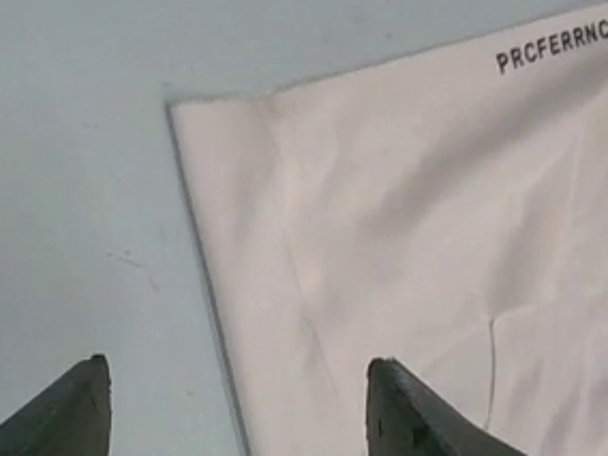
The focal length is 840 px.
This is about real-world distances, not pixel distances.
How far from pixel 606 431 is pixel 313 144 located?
181mm

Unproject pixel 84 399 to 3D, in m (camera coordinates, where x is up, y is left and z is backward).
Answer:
(-0.026, 0.033, -0.124)

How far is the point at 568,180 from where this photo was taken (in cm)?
35.1

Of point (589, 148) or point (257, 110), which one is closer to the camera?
point (257, 110)

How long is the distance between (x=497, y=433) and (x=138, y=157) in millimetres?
172

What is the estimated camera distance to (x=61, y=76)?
0.766 feet

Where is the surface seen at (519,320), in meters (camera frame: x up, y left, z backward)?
(-0.036, -0.083, -0.328)

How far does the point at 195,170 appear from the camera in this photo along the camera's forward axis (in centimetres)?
25.5

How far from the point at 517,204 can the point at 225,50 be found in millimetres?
135

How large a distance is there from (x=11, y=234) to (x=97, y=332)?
36 millimetres

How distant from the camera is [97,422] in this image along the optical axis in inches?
5.29

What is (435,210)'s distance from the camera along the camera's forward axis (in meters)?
0.309

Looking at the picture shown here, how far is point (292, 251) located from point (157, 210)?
0.160 ft

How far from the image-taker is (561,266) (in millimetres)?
344

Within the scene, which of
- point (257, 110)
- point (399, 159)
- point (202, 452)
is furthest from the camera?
point (399, 159)

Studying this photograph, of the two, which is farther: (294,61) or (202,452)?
(294,61)

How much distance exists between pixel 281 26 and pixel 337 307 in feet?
0.308

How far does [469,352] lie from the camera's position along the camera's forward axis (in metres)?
0.312

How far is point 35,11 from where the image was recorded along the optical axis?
231mm

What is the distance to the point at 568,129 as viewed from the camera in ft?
1.163

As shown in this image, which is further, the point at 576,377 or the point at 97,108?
the point at 576,377

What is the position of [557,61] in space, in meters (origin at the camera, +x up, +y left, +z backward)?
(0.068, -0.103, -0.355)

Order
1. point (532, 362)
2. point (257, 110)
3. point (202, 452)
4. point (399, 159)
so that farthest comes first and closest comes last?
point (532, 362), point (399, 159), point (257, 110), point (202, 452)
